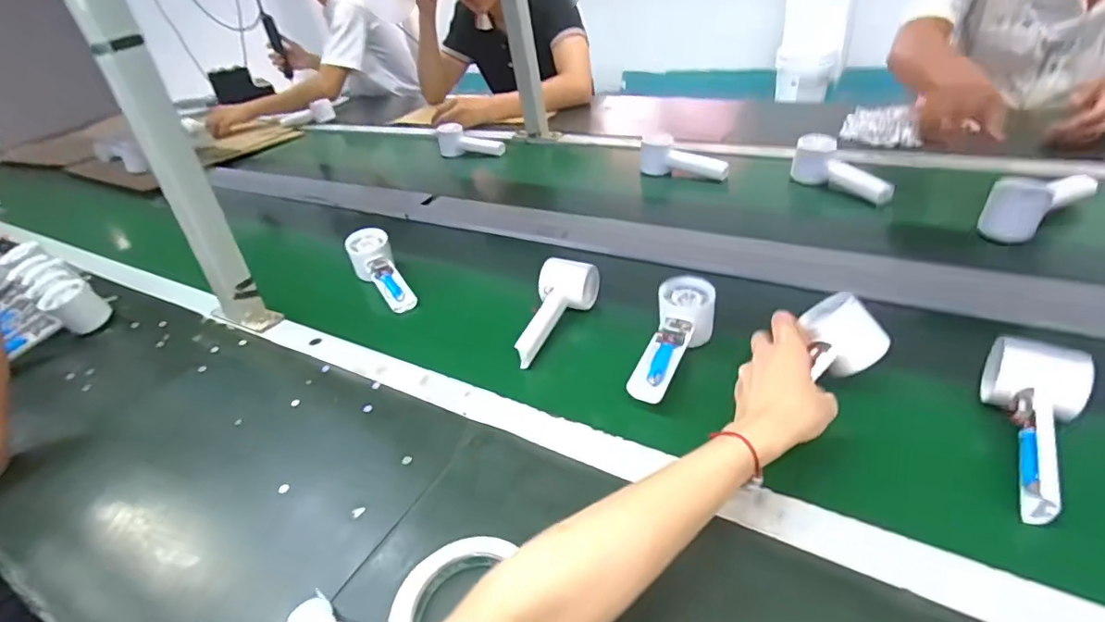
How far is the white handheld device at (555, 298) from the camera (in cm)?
62.1
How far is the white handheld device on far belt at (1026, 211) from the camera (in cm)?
66.5
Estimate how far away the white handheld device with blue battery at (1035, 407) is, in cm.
41.5
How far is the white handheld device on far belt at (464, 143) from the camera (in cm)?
117.1
